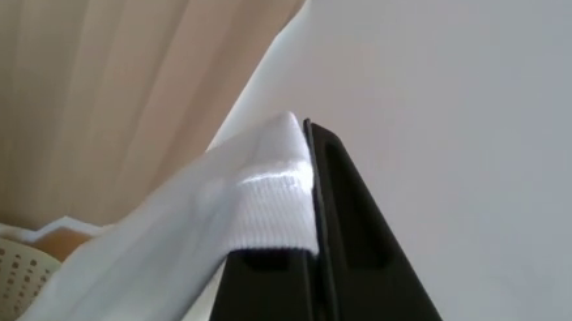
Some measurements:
<question>Can you tell how far the spot at <393, 89> is from the camera? Answer in centimetres.</question>
<answer>74.8</answer>
<question>Less than 84 cm between the lens and the spot at <123, 172>? True or false?</question>
<answer>False.</answer>
<question>Give me the difference in range between the spot at <65, 227> and the spot at <139, 9>, the first being farther. Answer in centimetres.</question>
<answer>44.8</answer>
<question>is the camera less than 72 cm away from the spot at <306, 63>
True or false?</question>
<answer>False.</answer>
<question>Estimate depth: the spot at <267, 52>. Answer in centimetres.</question>
<answer>100.1</answer>
<question>Depth reading at the spot at <546, 99>? Answer in centimetres.</question>
<answer>56.8</answer>
